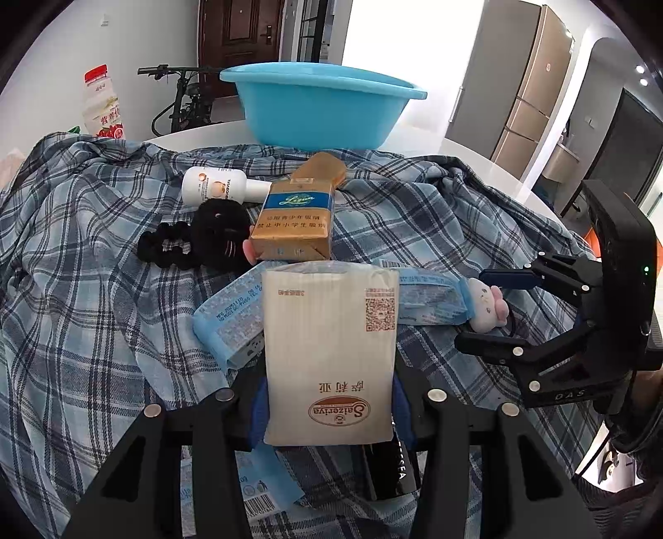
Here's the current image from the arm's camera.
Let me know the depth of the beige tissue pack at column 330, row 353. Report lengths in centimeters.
8.9 cm
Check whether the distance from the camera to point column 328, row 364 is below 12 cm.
yes
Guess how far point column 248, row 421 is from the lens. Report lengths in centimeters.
6.8 cm
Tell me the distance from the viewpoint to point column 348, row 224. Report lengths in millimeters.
237 mm
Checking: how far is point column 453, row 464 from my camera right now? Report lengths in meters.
0.047 m
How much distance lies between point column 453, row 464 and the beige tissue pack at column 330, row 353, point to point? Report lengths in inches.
2.2 in
